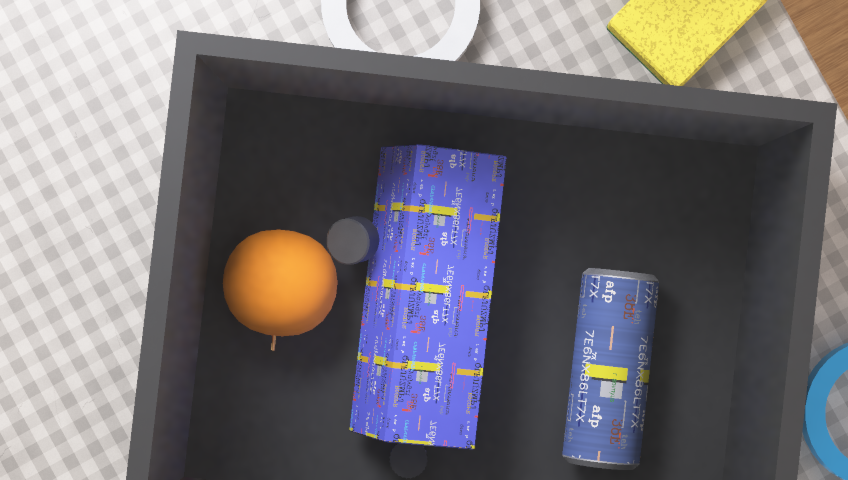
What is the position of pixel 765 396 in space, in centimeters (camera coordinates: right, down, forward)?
(21.6, 9.9, 139.4)

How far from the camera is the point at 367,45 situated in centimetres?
155.0

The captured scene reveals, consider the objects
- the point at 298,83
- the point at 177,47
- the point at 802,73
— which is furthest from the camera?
the point at 802,73

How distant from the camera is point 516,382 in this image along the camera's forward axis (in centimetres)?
154.1

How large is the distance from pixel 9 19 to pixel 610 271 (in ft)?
1.497

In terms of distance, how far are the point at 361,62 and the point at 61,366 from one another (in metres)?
0.362

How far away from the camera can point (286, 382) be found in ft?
5.056

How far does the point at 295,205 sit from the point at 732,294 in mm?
312

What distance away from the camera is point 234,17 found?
1.550 m

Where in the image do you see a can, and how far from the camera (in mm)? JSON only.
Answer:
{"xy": [610, 369], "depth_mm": 1489}

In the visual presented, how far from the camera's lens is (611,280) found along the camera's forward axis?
4.892 ft

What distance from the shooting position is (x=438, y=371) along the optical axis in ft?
4.799

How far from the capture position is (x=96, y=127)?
1.548 metres

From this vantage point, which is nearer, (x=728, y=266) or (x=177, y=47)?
(x=177, y=47)

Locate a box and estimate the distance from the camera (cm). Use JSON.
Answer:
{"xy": [428, 296], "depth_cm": 145.9}

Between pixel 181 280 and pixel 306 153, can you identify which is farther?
pixel 306 153

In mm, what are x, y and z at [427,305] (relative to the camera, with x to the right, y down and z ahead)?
(2, 43, 1459)

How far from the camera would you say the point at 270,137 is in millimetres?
1545

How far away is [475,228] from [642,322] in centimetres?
13.3
